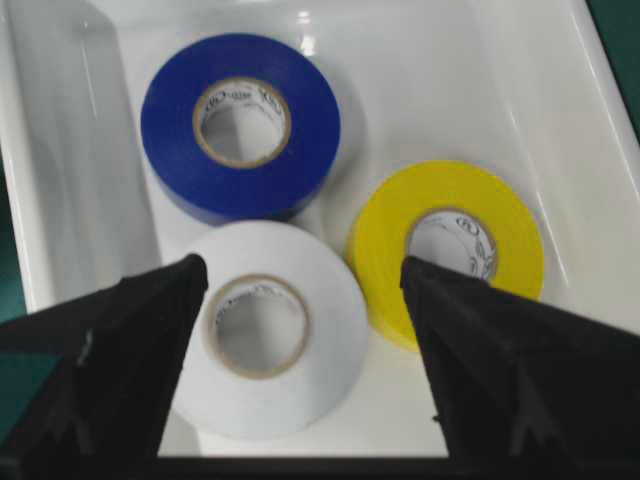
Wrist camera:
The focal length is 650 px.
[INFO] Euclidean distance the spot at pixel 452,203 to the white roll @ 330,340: 7 cm
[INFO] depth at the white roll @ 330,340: 23 cm
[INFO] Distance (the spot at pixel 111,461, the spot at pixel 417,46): 23 cm
